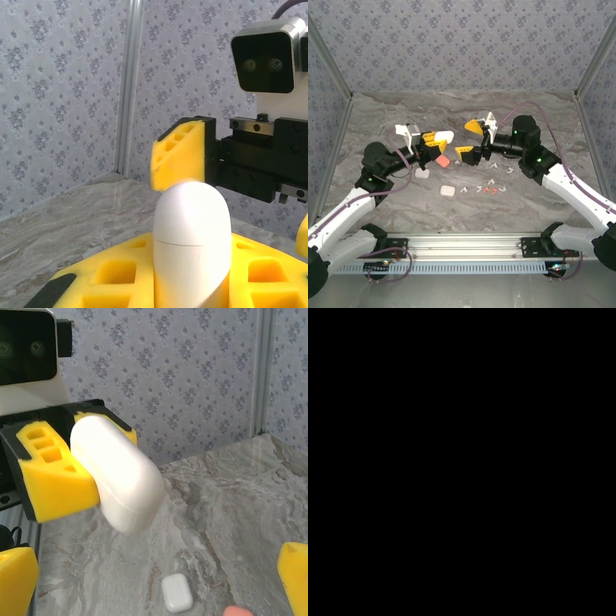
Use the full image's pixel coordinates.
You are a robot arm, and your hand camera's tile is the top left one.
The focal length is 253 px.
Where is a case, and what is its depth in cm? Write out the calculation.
Pixel: (192, 240)
Edge pixels: (152, 244), (231, 244)
Span in pixels = 231 - 152 = 79 px
Physical span ~ 2.1 cm
Distance from the camera = focal length * physical span / span in pixels = 253 * 2.1 / 79 = 6.7 cm
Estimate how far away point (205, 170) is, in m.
0.197
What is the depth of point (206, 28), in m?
0.688
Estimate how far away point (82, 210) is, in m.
0.661
